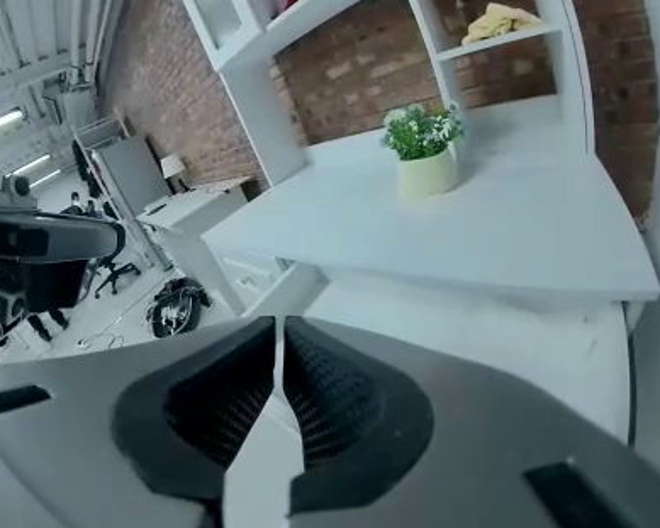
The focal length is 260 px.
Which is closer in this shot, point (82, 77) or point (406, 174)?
point (406, 174)

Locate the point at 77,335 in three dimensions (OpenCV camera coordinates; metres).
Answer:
(-2.549, 0.940, 1.974)

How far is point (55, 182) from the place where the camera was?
2.924 meters

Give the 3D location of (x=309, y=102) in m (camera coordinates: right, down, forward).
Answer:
(-0.070, -0.688, 0.956)

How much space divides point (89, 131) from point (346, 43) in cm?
322.8

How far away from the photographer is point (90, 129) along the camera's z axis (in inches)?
76.01

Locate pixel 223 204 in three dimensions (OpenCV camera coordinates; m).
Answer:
(-0.628, -0.335, 1.393)

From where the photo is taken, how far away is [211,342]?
0.088 metres

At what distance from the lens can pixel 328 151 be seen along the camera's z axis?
99.0cm

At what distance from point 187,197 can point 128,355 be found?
1.941 meters

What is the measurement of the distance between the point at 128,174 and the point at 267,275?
2.471m

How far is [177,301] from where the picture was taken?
68.73 inches

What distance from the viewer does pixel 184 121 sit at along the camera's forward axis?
5.078ft

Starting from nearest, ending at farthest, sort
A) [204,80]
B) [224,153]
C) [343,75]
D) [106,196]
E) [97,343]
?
1. [343,75]
2. [204,80]
3. [224,153]
4. [97,343]
5. [106,196]

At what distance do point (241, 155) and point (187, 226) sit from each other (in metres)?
0.585

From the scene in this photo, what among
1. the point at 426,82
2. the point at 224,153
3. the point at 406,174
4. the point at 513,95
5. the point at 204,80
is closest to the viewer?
the point at 406,174

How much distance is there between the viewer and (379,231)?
487 millimetres

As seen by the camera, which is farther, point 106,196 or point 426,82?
point 106,196

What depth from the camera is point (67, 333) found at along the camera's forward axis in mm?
2043

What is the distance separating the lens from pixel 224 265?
0.825 meters

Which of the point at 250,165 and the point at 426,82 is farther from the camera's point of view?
the point at 250,165

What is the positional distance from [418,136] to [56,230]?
559 millimetres

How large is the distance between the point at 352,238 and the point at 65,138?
18.736ft
